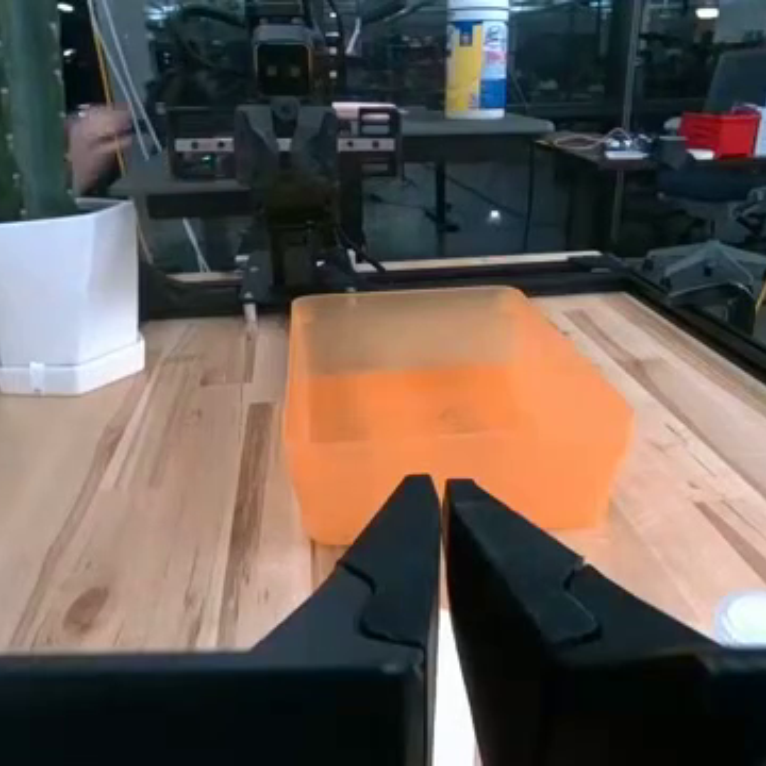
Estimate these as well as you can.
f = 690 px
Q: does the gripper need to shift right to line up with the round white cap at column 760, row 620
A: Yes.
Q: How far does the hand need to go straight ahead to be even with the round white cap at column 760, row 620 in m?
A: 0.096 m.
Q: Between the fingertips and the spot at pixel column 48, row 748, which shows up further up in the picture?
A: The fingertips.
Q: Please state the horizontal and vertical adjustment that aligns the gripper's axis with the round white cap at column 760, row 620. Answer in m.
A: 0.120 m right, 0.102 m down.
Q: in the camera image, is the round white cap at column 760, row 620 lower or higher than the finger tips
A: Lower.
